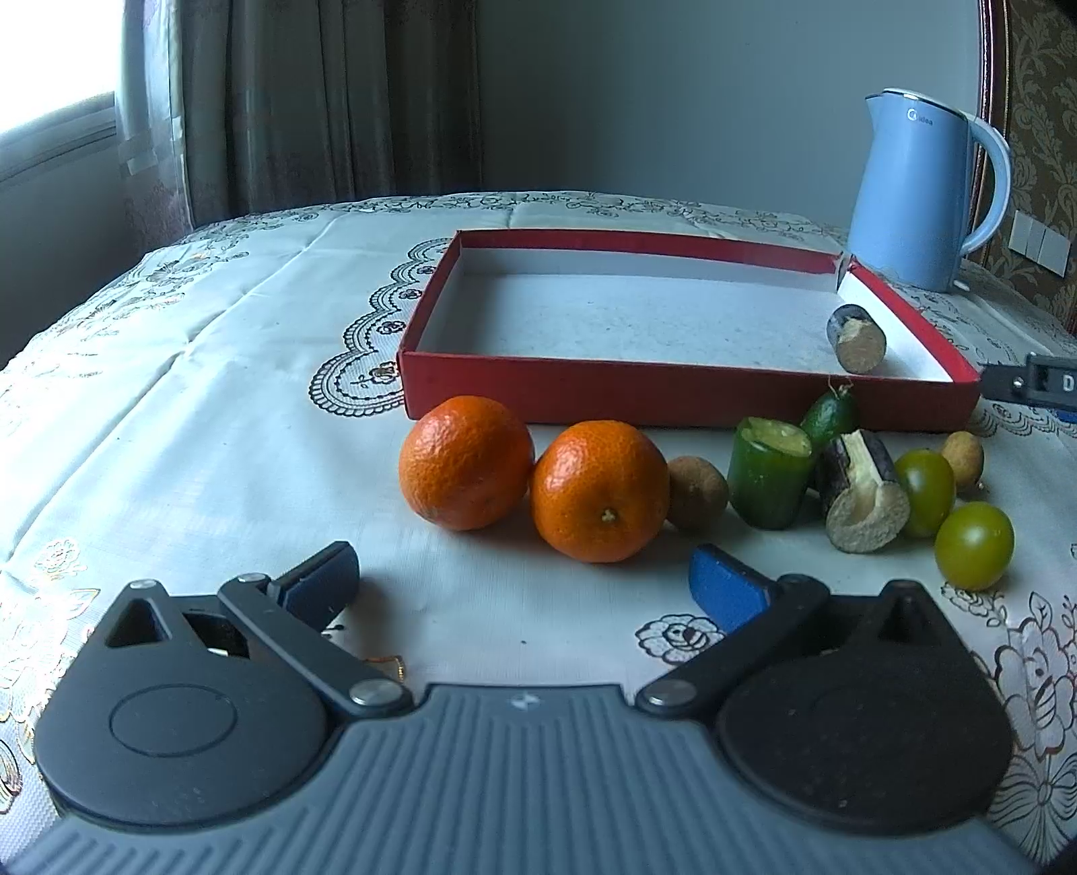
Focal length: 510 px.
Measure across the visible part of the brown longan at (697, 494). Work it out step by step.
True span ≈ 2.6 cm
Edge pixels: (697, 533), (698, 456)
Span in the image = √((698 − 697)² + (533 − 456)²) = 77 px
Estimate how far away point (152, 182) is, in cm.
55.9
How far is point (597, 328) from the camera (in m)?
0.281
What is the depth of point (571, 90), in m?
1.034
